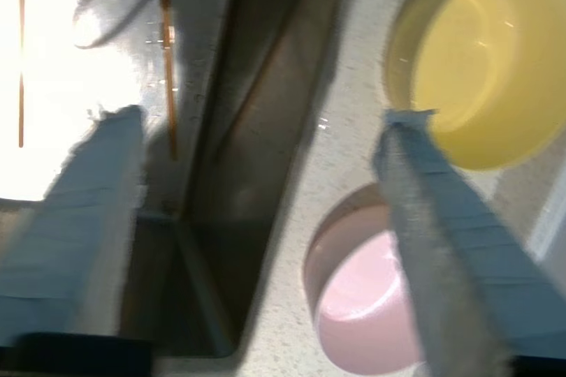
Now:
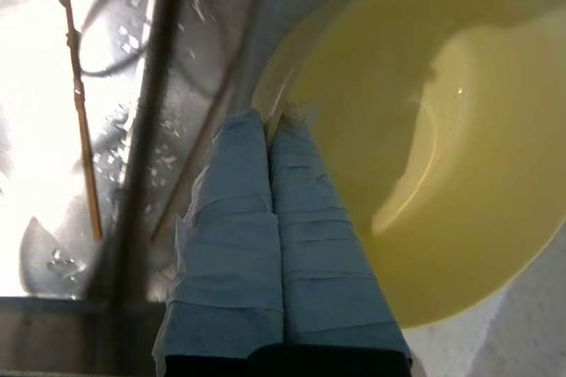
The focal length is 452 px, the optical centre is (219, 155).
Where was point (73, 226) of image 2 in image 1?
[154, 150]
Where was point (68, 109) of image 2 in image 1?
[158, 49]
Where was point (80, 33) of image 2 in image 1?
out of view
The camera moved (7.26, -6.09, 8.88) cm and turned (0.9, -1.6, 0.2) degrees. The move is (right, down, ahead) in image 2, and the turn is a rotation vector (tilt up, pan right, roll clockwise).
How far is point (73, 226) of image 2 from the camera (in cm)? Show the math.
In image 1: (154, 150)
Lens distortion: small
Without the rotation = (154, 150) rotated by (-0.9, 1.6, -0.2) degrees = (167, 157)
Disparity in x = 167 − 73 = 94 px
Pixels from centre = 167 − 219 = -52 px
Depth = (focal length × move right − pixels from centre × move ahead) ÷ disparity = (452 × 7.26 − (-52) × 8.88) ÷ 94 = (3281.52 − (-461.76)) ÷ 94 = 3743.28 ÷ 94 = 39.8 cm
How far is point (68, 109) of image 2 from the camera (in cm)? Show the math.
In image 1: (158, 49)
Lens distortion: small
Without the rotation = (158, 49) rotated by (-0.9, 1.6, -0.2) degrees = (171, 57)
Disparity in x = 171 − 68 = 103 px
Pixels from centre = 171 − 219 = -48 px
Depth = (focal length × move right − pixels from centre × move ahead) ÷ disparity = (452 × 7.26 − (-48) × 8.88) ÷ 103 = (3281.52 − (-426.24)) ÷ 103 = 3707.76 ÷ 103 = 36.0 cm
